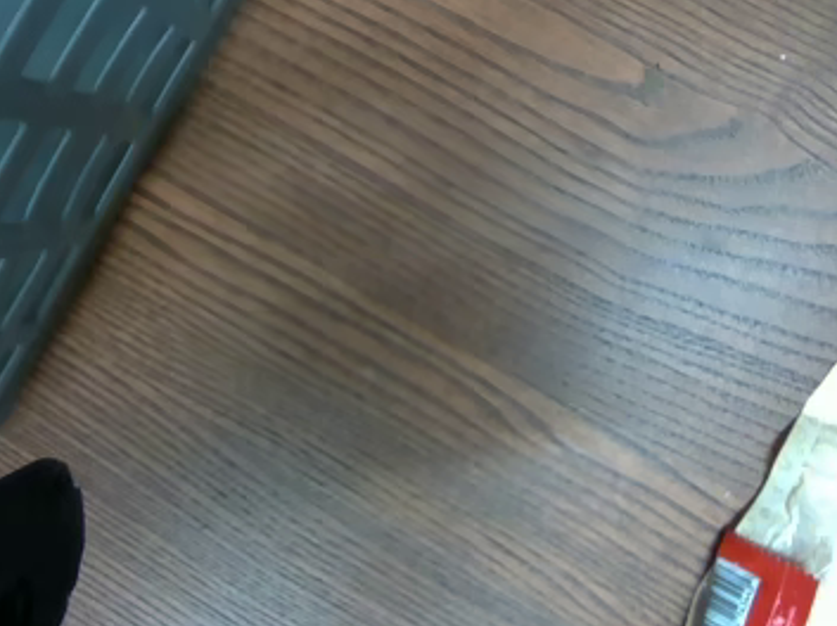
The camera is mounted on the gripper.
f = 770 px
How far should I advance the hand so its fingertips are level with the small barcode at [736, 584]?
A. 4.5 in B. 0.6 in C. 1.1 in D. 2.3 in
A. 4.5 in
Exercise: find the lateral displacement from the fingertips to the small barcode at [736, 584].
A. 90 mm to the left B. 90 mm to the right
B. 90 mm to the right
